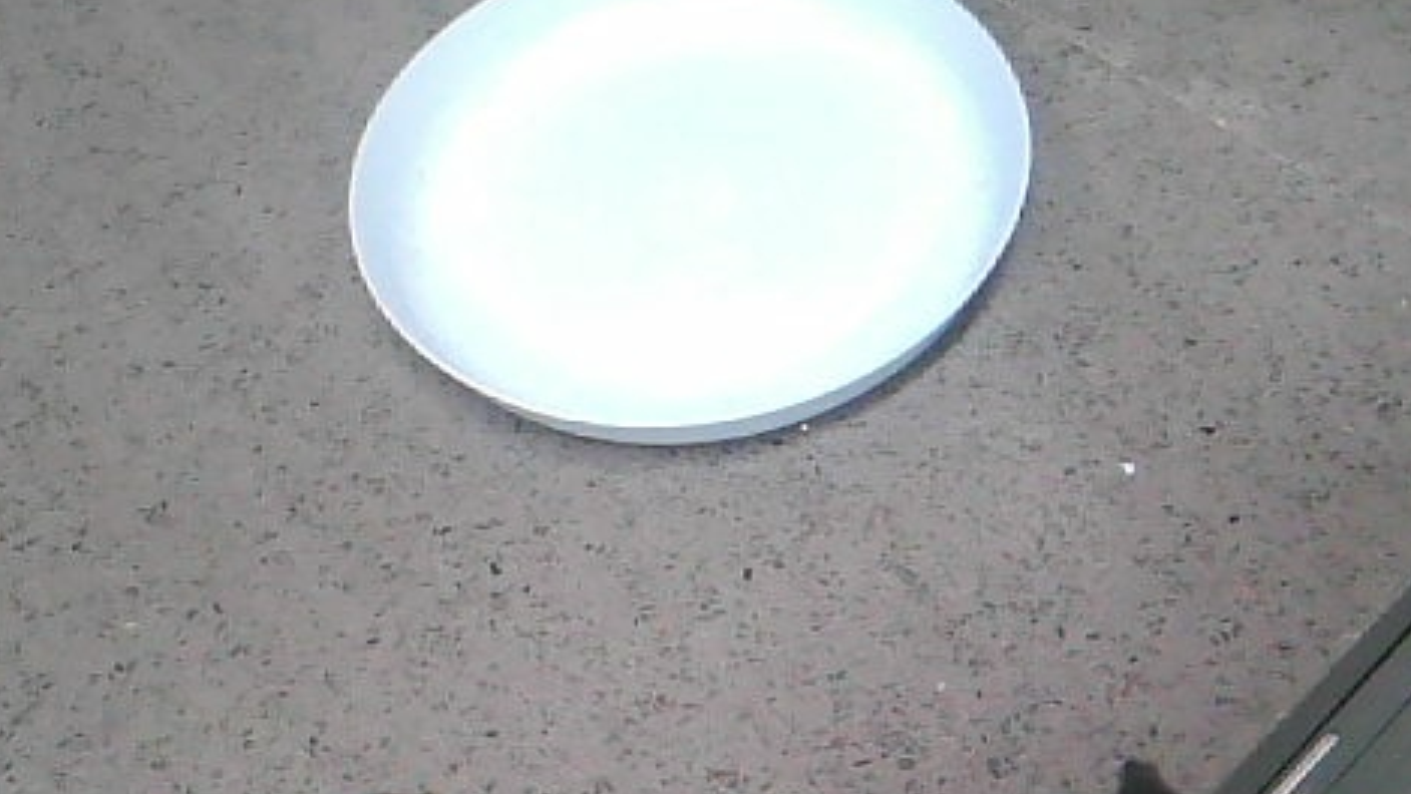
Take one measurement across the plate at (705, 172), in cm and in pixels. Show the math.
True span ~ 18.1 cm
Edges: (353, 186), (1024, 186)
Span in pixels = 1024 - 353 = 671 px
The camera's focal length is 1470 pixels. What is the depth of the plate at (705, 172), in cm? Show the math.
Distance from the camera = focal length * true span / span in pixels = 1470 * 18.1 / 671 = 39.7 cm
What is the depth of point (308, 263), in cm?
41.7
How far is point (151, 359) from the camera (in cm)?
40.3
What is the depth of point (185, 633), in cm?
35.6
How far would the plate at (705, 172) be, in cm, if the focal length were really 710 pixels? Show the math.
Distance from the camera = focal length * true span / span in pixels = 710 * 18.1 / 671 = 19.2 cm
